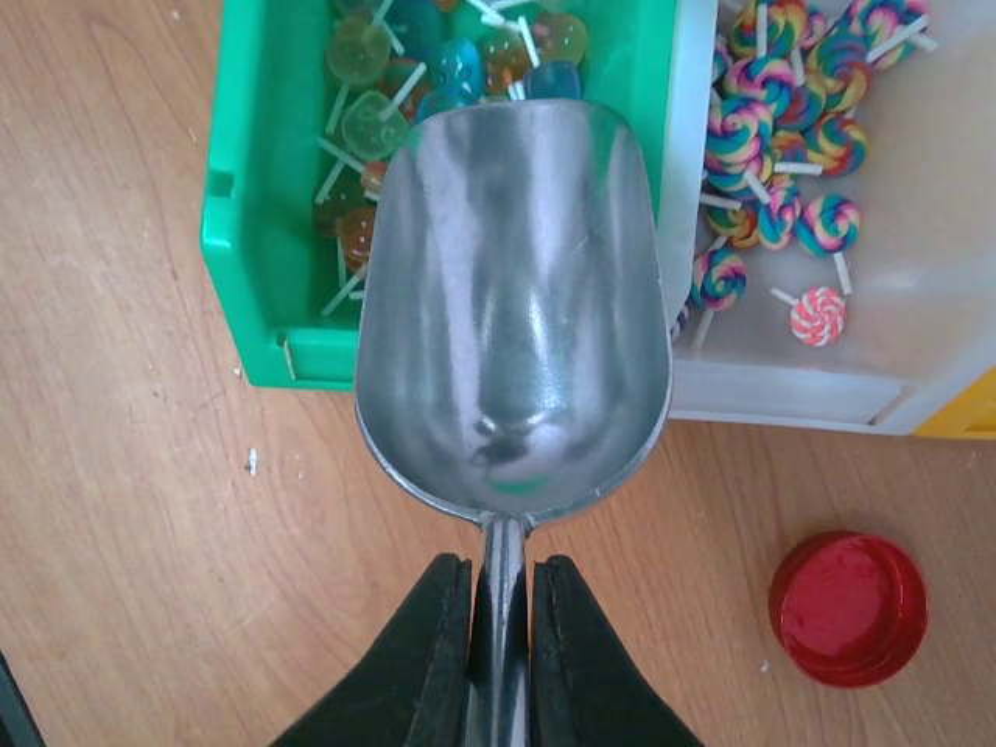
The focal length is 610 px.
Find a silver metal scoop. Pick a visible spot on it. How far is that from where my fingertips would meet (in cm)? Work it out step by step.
Where the fingertips would meet: at (505, 588), depth ≈ 9.5 cm
Silver metal scoop: at (514, 366), depth ≈ 10.4 cm
Forward = object depth - fingertip depth = 10.4 - 9.5 = 0.9 cm
Right of the fingertips ≈ 0.2 cm
Down from the fingertips ≈ -3.5 cm
Distance = √(forward² + right² + down²) = √(0.9² + 0.2² + (-3.5)²) = 3.6 cm
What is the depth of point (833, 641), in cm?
26.3
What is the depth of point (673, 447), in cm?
25.3
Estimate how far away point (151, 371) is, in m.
0.232
